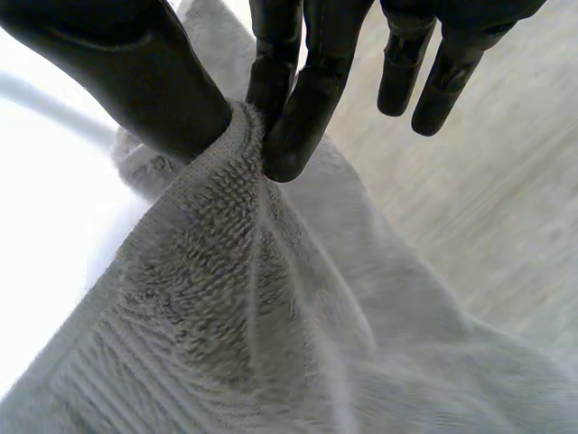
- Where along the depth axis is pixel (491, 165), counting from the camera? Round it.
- About 0.58m
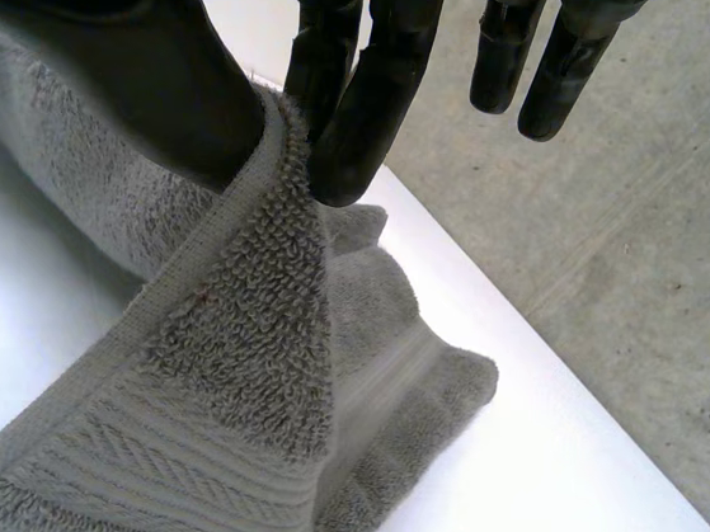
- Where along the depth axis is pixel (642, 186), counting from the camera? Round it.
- About 0.59m
